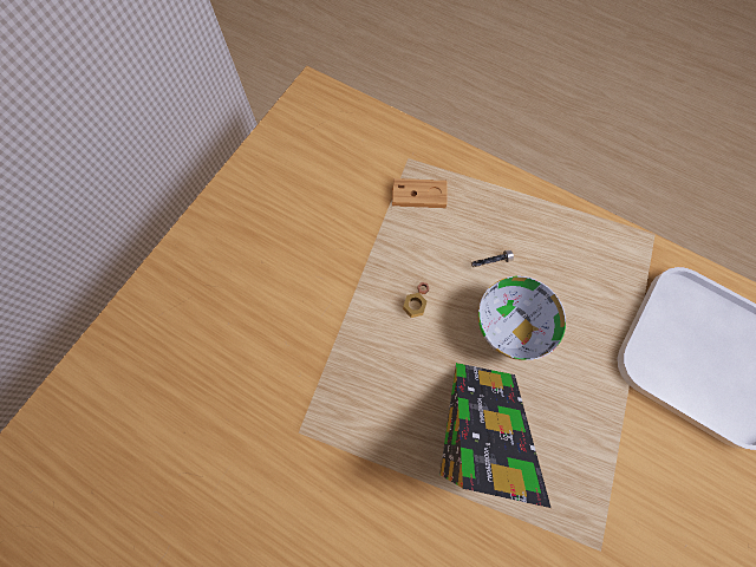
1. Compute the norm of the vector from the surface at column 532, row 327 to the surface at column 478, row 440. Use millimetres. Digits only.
179
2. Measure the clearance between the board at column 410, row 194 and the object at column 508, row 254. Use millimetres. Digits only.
84
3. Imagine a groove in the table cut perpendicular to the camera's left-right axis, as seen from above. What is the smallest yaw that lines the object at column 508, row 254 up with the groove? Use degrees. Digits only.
75
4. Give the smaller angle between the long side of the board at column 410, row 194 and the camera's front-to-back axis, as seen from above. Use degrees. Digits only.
88
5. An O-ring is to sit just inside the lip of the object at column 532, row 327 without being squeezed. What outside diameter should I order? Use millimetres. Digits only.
93
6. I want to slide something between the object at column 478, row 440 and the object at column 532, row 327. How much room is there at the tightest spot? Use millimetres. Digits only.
25
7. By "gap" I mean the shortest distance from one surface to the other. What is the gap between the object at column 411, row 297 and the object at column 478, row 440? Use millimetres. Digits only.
69
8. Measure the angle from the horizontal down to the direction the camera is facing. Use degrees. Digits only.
71
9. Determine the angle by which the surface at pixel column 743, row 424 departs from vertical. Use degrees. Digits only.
90
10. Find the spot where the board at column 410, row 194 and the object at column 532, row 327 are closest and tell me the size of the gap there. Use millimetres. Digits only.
134
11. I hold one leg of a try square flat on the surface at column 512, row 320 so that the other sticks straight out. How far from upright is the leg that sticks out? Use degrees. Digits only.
0
